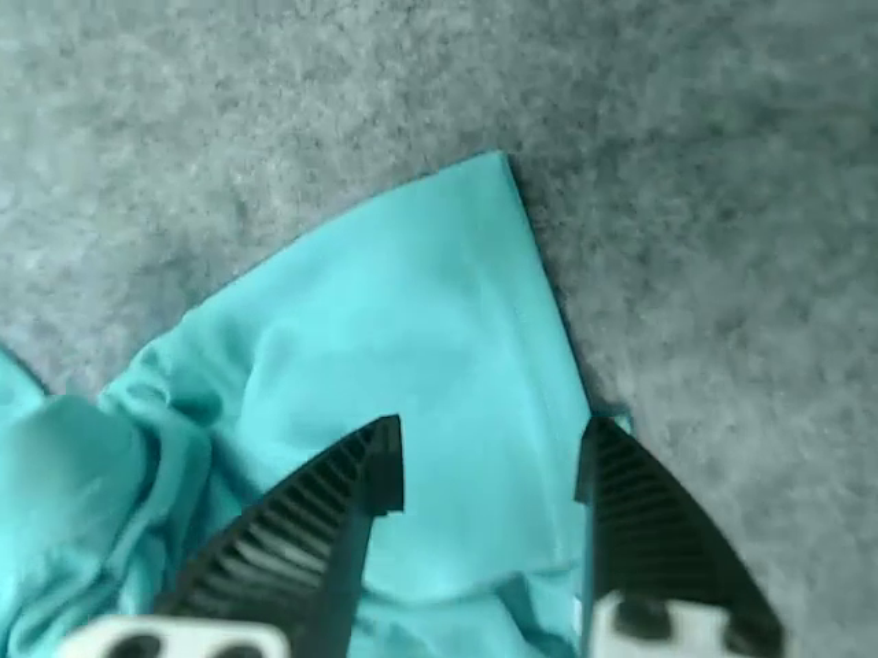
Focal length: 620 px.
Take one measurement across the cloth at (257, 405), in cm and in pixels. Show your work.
Physical size ≈ 12.2 cm
Opposite edges: (41, 405), (587, 405)
Apparent size = 587 - 41 = 546 px
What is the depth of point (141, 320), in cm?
18.2
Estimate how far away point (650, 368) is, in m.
0.16
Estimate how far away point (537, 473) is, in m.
0.15
